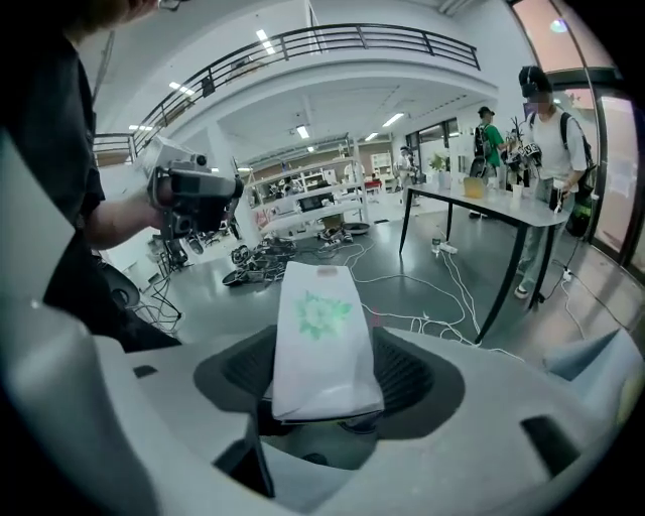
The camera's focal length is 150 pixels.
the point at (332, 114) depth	302 centimeters
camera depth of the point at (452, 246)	146 centimeters
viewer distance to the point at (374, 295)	119 centimeters
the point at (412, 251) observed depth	161 centimeters
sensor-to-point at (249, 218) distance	245 centimeters
